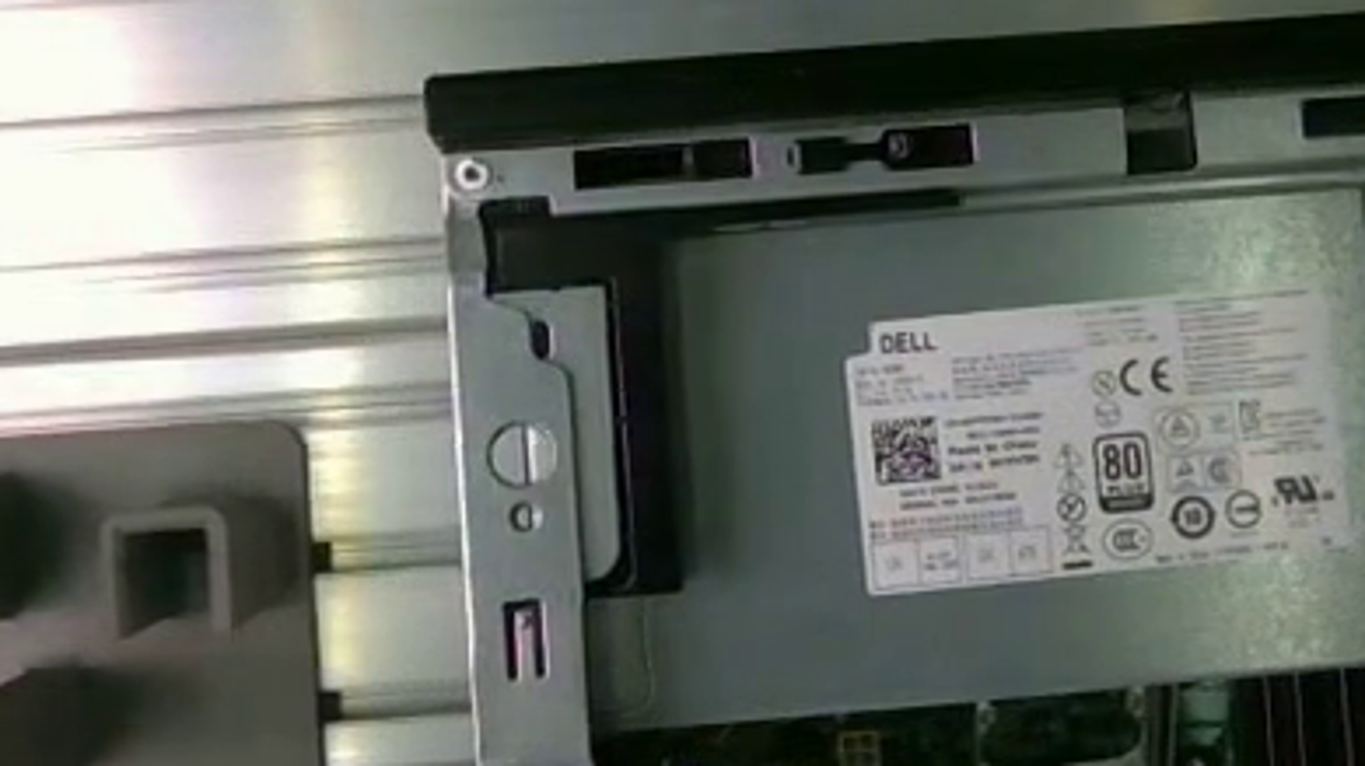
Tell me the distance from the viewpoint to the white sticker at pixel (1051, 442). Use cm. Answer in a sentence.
Seen from the camera, the white sticker at pixel (1051, 442) lies at a depth of 21.7 cm.
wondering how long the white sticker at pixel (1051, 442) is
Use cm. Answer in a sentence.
The longest side of the white sticker at pixel (1051, 442) is approximately 7.7 cm.
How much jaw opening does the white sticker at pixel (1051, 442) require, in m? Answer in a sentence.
In reality, the white sticker at pixel (1051, 442) is 0.042 m wide.
